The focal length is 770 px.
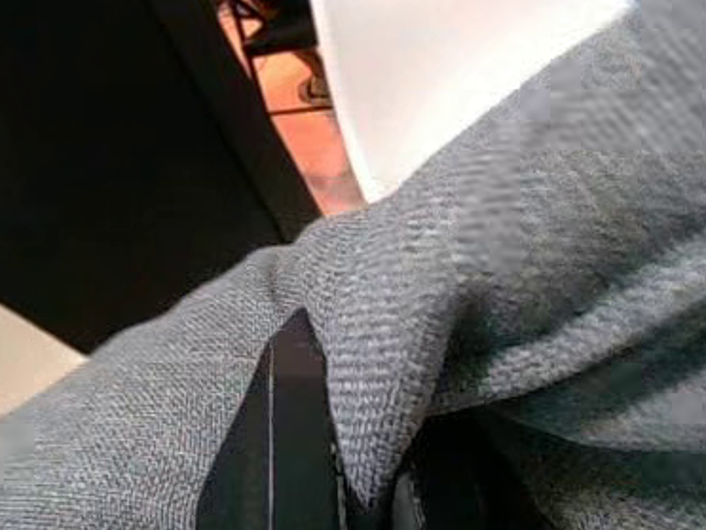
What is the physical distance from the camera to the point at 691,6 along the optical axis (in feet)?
0.202

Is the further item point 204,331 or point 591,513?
point 204,331

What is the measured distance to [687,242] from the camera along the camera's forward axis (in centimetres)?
6.2

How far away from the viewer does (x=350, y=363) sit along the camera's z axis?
0.246 feet

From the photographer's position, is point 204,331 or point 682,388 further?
point 204,331

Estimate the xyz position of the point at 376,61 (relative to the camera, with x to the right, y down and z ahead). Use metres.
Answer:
(0.028, -0.245, 0.921)

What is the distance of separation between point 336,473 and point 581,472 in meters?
0.027

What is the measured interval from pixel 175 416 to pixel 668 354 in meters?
0.064

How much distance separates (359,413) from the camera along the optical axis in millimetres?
74

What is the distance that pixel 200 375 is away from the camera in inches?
4.38

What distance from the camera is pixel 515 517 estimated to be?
7.3cm

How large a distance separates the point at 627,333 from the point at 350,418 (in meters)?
0.026

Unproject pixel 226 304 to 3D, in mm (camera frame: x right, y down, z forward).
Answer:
(-20, 6, 123)

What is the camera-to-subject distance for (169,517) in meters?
0.096

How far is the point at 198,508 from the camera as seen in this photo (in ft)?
0.239

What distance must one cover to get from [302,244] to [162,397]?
3.2cm

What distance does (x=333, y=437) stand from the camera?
76 mm

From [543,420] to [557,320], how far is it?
1.5 cm

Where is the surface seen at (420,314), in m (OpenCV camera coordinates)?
(0.006, 0.004, 0.069)

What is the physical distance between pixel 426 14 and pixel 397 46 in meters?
0.050

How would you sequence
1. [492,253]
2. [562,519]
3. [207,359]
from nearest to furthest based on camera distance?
[492,253]
[562,519]
[207,359]

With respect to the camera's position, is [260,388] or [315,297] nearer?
[260,388]

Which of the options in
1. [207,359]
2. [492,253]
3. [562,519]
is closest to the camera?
[492,253]
